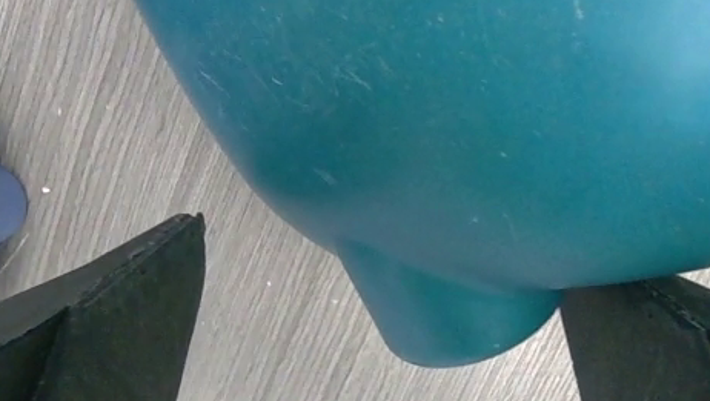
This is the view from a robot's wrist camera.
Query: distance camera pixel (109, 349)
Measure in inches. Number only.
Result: 4.1
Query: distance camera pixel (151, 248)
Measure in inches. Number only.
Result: 4.8
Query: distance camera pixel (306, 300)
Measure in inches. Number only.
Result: 11.7
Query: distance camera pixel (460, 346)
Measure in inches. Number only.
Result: 4.9
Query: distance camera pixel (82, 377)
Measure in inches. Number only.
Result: 3.8
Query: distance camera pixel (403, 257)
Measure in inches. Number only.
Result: 4.4
